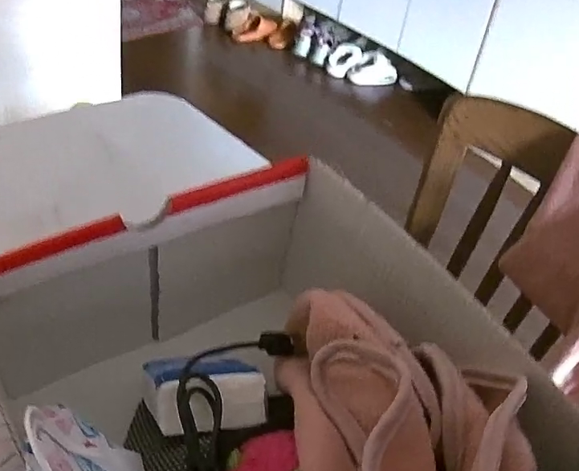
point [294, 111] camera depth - 216.9 centimetres
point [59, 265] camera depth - 27.9 centimetres
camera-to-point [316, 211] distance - 35.8 centimetres
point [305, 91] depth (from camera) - 229.6 centimetres
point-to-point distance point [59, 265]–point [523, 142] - 56.1 centimetres
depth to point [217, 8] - 264.9 centimetres
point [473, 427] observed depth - 23.6 centimetres
